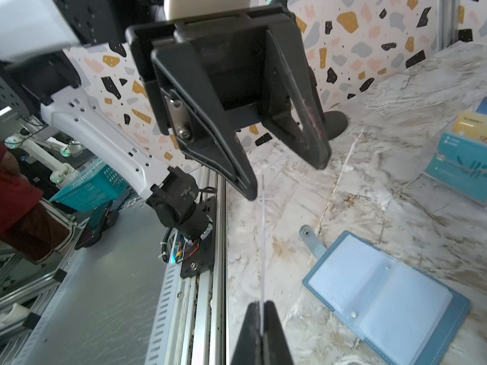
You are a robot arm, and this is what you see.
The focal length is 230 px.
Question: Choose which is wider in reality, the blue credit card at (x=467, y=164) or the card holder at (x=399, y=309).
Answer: The card holder

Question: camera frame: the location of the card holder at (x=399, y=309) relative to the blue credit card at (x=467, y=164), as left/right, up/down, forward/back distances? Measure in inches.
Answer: Left 5.0 inches / down 6.1 inches / back 2.2 inches

